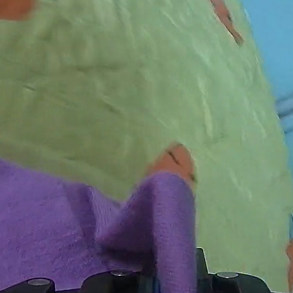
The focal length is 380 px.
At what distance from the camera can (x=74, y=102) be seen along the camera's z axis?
0.775 feet

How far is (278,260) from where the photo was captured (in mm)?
385

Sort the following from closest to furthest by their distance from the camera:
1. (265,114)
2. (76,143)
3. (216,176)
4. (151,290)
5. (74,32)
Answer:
(151,290), (76,143), (74,32), (216,176), (265,114)

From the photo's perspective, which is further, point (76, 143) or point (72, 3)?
point (72, 3)

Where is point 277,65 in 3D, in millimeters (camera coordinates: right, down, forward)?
(329, -208, 918)

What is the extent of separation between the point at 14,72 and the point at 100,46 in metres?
0.090

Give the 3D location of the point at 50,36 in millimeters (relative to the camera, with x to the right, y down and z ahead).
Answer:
(-64, -72, 239)

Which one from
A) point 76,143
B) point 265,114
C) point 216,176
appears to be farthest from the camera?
point 265,114

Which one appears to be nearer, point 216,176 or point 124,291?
point 124,291

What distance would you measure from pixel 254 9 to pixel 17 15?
946mm

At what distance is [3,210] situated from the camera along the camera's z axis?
6.34 inches

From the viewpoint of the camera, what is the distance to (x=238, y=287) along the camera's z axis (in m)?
0.093

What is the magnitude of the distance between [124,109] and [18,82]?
3.52 inches

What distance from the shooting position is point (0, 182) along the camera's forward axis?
0.548 ft

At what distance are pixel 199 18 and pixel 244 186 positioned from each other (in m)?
0.227

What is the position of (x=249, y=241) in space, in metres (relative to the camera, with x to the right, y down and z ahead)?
(0.098, 0.091, 0.349)

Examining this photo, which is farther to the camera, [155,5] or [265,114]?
[265,114]

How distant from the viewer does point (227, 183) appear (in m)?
0.357

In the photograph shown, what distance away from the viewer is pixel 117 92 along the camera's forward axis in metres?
0.275

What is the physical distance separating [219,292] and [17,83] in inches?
6.23

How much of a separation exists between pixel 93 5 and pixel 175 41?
0.120 m

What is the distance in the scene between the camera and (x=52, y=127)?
0.706 ft

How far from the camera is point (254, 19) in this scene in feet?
3.318
